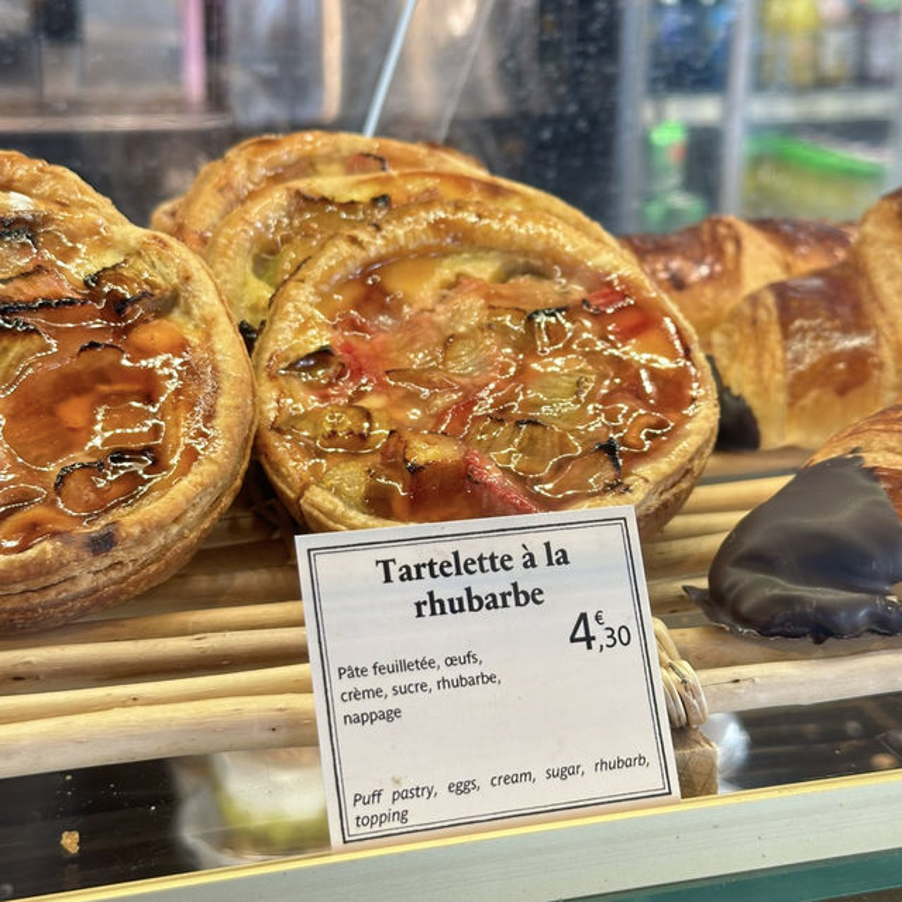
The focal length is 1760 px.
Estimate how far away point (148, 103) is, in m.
0.562
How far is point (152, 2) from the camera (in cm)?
55.2
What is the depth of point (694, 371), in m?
0.441
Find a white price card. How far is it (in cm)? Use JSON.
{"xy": [484, 674], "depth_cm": 36.3}
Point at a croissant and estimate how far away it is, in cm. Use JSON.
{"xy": [732, 261], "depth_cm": 55.4}
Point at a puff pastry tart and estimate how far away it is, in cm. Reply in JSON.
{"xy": [475, 375], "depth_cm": 43.5}
